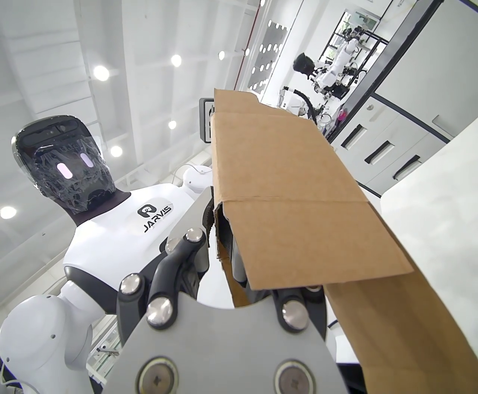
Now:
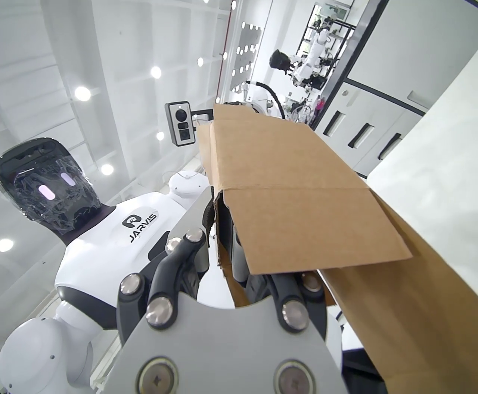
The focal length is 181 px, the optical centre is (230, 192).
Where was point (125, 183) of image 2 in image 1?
[132, 167]
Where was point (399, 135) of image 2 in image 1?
[417, 157]
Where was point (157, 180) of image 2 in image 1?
[163, 168]
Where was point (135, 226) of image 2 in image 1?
[150, 216]
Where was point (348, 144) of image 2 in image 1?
[365, 160]
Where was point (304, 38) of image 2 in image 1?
[330, 44]
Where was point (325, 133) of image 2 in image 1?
[343, 145]
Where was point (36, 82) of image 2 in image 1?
[57, 56]
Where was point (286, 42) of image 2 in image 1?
[311, 46]
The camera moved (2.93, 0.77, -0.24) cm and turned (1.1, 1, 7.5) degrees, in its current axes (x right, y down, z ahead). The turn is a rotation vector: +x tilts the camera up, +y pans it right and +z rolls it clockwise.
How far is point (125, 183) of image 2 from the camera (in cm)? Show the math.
Same point in image 1: (132, 167)
Lens distortion: small
With the camera's turn undone = (132, 167) rotated by (-1.1, -1, -7.5) degrees = (126, 184)
Parallax in x = 126 - 125 = 1 px, too small to triangulate
Depth ≈ 457.4 cm
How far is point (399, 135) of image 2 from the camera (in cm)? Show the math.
Same point in image 1: (417, 157)
Lens distortion: too large to triangulate
Depth ≈ 69.7 cm
